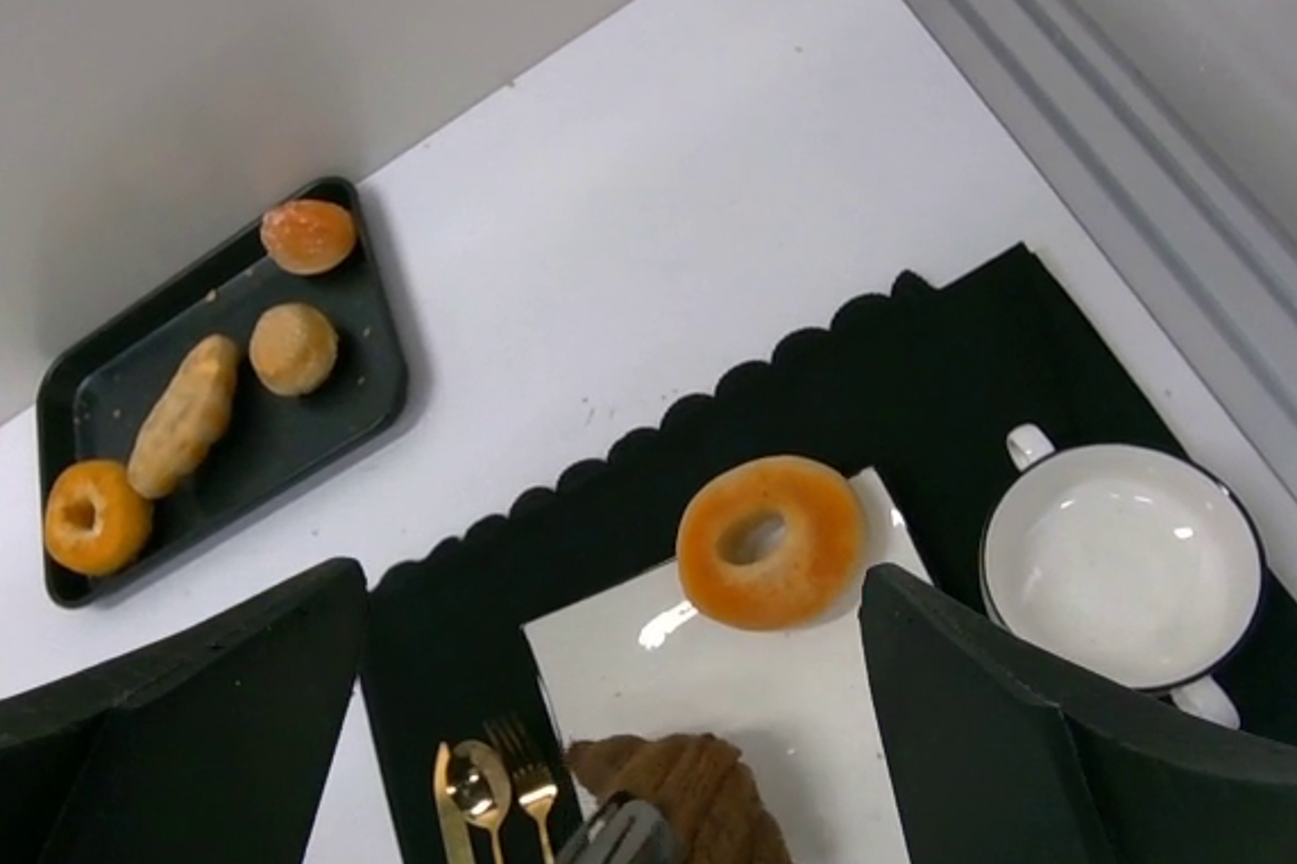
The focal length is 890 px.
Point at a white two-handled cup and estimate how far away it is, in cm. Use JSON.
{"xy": [1119, 554], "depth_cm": 39.5}
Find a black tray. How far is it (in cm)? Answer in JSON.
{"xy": [103, 386], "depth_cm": 75.6}
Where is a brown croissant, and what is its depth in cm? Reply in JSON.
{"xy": [692, 776], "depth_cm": 39.0}
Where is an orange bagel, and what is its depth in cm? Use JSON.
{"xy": [772, 534], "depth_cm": 44.0}
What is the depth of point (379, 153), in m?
0.701
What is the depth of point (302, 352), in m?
0.623
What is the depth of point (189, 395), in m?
0.648
